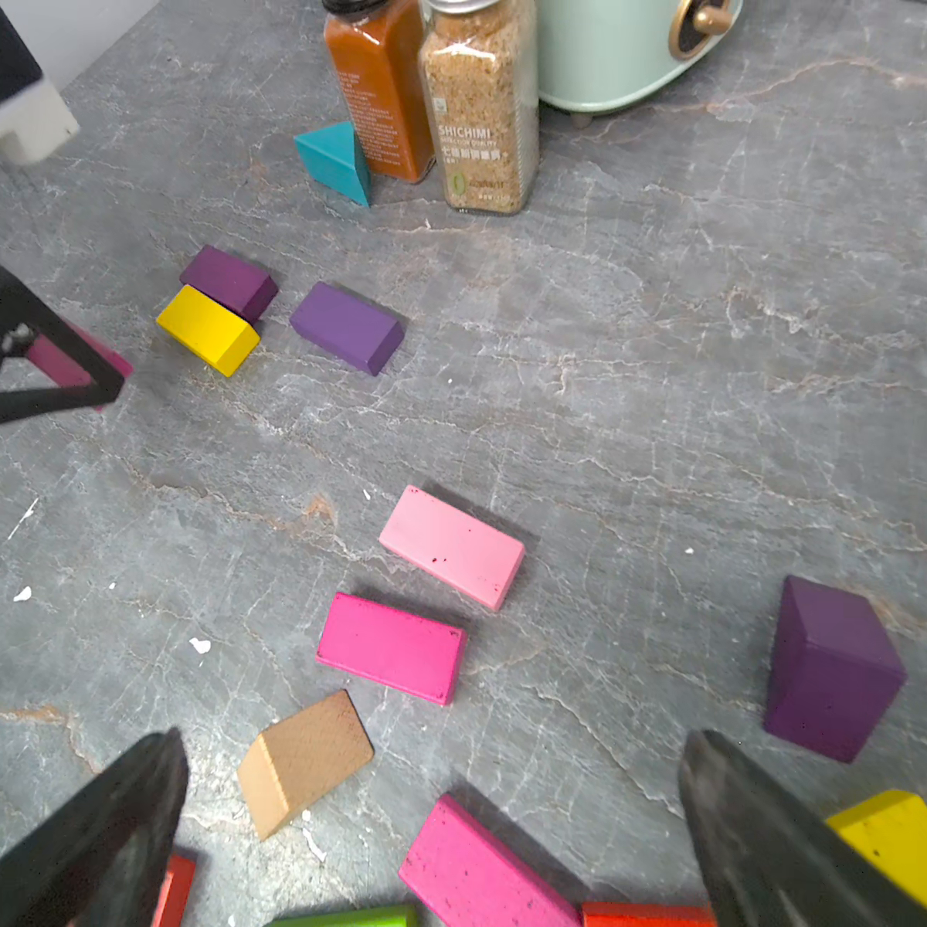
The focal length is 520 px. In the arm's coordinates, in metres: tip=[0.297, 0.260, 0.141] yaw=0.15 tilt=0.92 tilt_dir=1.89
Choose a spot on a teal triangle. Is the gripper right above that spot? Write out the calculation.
Teal triangle: at (332, 156)
Spot straight below the gripper: (504, 738)
Gap right in the image ≈ -0.086 m
Gap up in the image ≈ 0.301 m
Image right, in the arm's axes = (cos(yaw), sin(yaw)) = (cos(0.15), sin(0.15)) = (0.989, 0.149)
Image up, in the arm's axes = (-sin(yaw), cos(yaw)) = (-0.149, 0.989)
Move = gap right × image right + gap up × image up = -0.086 × (0.989, 0.149) + 0.301 × (-0.149, 0.989) = (-0.130, 0.285) m
Goal = tip + move = (0.297, 0.260) + (-0.130, 0.285) = (0.167, 0.545) m
Length of the move = √((-0.130)² + 0.285²) = 0.313 m
Lined up (within 0.02 m)? 0.313 ≥ 0.02, so no
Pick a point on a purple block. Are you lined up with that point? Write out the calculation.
Purple block: at (837, 680)
Spot straight below the gripper: (504, 738)
Gap right in the image ≈ 0.116 m
Gap up in the image ≈ 0.018 m
Image right, in the arm's axes = (cos(yaw), sin(yaw)) = (cos(0.15), sin(0.15)) = (0.989, 0.149)
Image up, in the arm's axes = (-sin(yaw), cos(yaw)) = (-0.149, 0.989)
Move = gap right × image right + gap up × image up = 0.116 × (0.989, 0.149) + 0.018 × (-0.149, 0.989) = (0.112, 0.035) m
Goal = tip + move = (0.297, 0.260) + (0.112, 0.035) = (0.409, 0.295) m
Length of the move = √(0.112² + 0.035²) = 0.117 m
Lined up (within 0.02 m)? 0.117 ≥ 0.02, so no
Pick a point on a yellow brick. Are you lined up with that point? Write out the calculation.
Yellow brick: at (198, 320)
Spot straight below the gripper: (504, 738)
Gap right in the image ≈ -0.170 m
Gap up in the image ≈ 0.209 m
Image right, in the arm's axes = (cos(yaw), sin(yaw)) = (cos(0.15), sin(0.15)) = (0.989, 0.149)
Image up, in the arm's axes = (-sin(yaw), cos(yaw)) = (-0.149, 0.989)
Move = gap right × image right + gap up × image up = -0.170 × (0.989, 0.149) + 0.209 × (-0.149, 0.989) = (-0.199, 0.181) m
Goal = tip + move = (0.297, 0.260) + (-0.199, 0.181) = (0.098, 0.441) m
Length of the move = √((-0.199)² + 0.181²) = 0.269 m
Lined up (within 0.02 m)? 0.269 ≥ 0.02, so no
